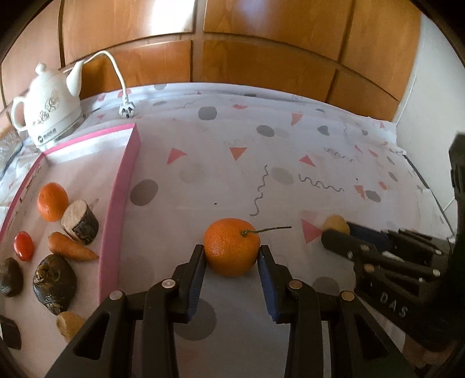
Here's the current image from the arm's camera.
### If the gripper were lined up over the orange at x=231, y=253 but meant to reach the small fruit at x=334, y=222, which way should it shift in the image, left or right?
right

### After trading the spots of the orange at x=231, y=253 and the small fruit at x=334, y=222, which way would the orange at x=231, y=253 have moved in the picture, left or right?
right

